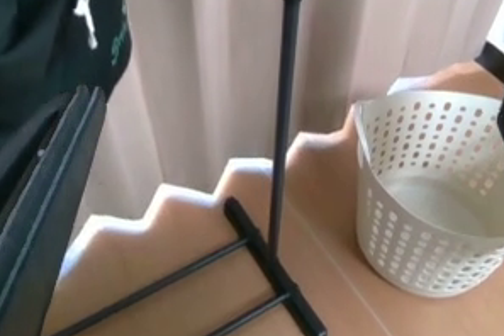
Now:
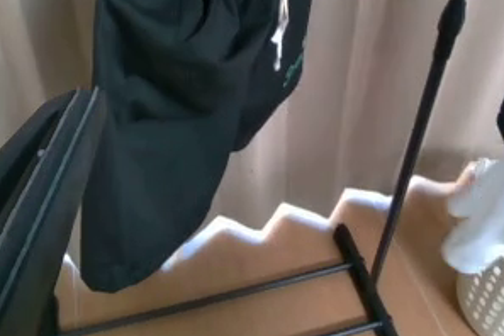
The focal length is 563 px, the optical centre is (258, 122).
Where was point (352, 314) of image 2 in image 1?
[256, 291]
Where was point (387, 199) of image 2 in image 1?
[271, 161]
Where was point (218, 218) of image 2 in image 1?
[91, 217]
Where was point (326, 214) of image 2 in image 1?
[211, 189]
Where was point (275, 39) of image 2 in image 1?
[80, 11]
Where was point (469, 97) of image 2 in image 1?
[336, 38]
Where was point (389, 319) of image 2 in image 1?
[296, 288]
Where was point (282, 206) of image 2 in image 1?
[161, 187]
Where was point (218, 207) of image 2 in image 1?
[87, 207]
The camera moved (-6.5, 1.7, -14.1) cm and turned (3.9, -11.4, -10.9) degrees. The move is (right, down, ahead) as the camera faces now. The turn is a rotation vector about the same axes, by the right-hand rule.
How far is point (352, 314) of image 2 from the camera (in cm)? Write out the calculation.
In image 1: (256, 291)
Lens distortion: small
Corrected for the turn = (256, 291) rotated by (-3.9, 11.4, 10.9) degrees = (333, 344)
Disparity in y = 344 - 314 = 30 px
Pixels from centre = 344 - 122 = 222 px
Depth = (focal length * move down - pixels from centre * move ahead) / disparity = (563 * 1.7 - 222 * (-14.1)) / 30 = (957.1 - (-3130.2)) / 30 = 4087.3 / 30 = 136.2 cm
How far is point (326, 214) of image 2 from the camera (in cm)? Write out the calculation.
In image 1: (211, 189)
Lens distortion: small
Corrected for the turn = (211, 189) rotated by (-3.9, 11.4, 10.9) degrees = (307, 229)
Disparity in x = 307 - 326 = -19 px
Pixels from centre = 307 - 258 = 49 px
Depth = (focal length * move right - pixels from centre * move ahead) / disparity = (563 * (-6.5) - 49 * (-14.1)) / (-19) = (-3659.5 - (-690.9)) / (-19) = -2968.6 / (-19) = 156.2 cm
